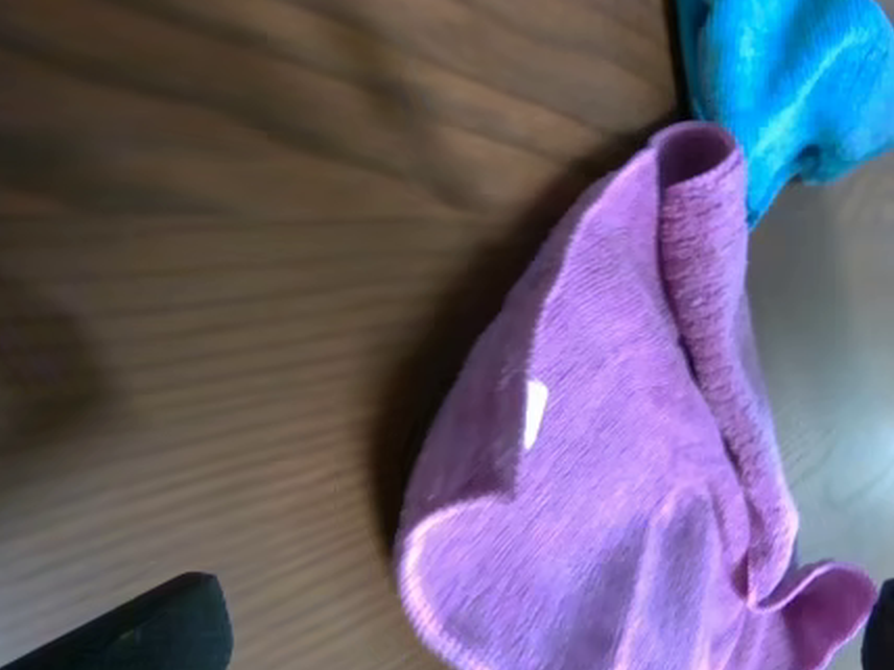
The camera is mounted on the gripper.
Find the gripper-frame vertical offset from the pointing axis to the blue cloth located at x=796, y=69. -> up 2.5 in
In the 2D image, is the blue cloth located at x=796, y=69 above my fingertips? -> yep
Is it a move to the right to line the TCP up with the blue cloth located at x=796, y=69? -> yep
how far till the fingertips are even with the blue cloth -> approx. 7.8 in
